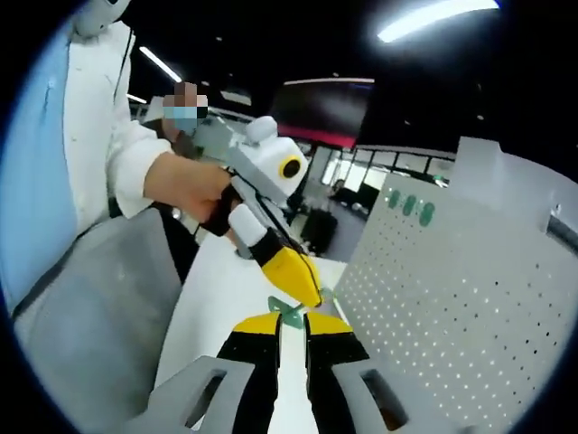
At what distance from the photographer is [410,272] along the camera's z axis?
0.291m

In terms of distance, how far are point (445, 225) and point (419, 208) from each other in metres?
0.073

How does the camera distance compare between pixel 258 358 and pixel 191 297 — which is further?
pixel 191 297

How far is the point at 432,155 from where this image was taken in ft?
10.000

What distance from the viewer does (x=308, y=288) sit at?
14.9 centimetres

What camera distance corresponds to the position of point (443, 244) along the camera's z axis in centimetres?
23.7

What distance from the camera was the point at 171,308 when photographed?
0.294 m

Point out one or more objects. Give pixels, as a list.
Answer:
- green hook (291,309)

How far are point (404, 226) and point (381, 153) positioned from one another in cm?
485.3

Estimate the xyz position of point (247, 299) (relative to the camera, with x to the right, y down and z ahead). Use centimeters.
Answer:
(-10.1, 17.0, 39.7)

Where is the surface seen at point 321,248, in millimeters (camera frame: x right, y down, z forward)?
(436, 358, 2777)

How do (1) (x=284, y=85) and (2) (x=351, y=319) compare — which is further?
(1) (x=284, y=85)

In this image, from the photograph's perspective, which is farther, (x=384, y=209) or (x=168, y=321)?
(x=384, y=209)

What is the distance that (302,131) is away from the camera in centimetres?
78.6

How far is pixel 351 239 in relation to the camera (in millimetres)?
2346

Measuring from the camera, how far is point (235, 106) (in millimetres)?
4318

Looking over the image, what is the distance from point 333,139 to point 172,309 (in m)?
0.747

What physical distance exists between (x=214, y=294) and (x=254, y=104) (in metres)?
5.141
